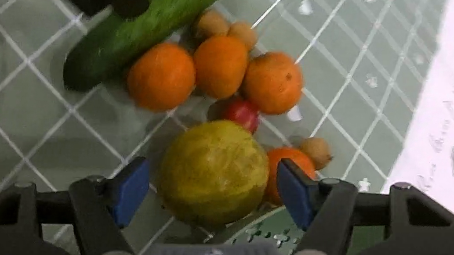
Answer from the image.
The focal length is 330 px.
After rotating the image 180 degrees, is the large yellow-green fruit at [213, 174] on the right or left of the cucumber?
Left
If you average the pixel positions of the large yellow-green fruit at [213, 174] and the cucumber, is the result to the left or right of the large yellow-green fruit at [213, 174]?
Left
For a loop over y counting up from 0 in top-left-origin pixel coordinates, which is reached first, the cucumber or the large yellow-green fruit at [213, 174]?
The cucumber
